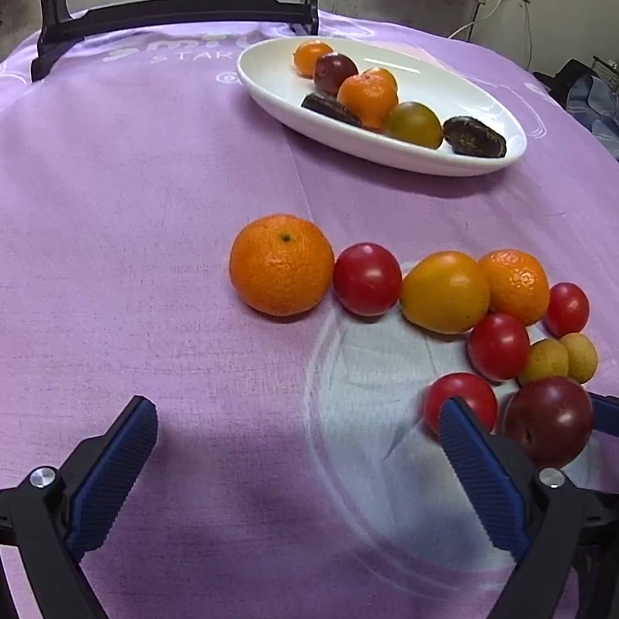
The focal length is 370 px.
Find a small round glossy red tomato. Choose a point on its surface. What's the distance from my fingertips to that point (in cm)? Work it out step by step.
Where the fingertips would meet: pixel (295, 397), depth ~ 13.1 cm
Small round glossy red tomato: pixel (367, 277), depth ~ 15.1 cm
Forward = object depth - fingertip depth = 15.1 - 13.1 = 2.0 cm
Right of the fingertips ~ 3.0 cm
Down from the fingertips ~ -4.4 cm
Distance = sqrt(forward**2 + right**2 + down**2) = sqrt(2.0**2 + 3.0**2 + (-4.4)**2) = 5.7 cm
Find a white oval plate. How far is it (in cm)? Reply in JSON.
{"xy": [266, 70], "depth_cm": 28.0}
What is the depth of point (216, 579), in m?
0.10
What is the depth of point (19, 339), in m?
0.13
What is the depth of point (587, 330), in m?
0.18
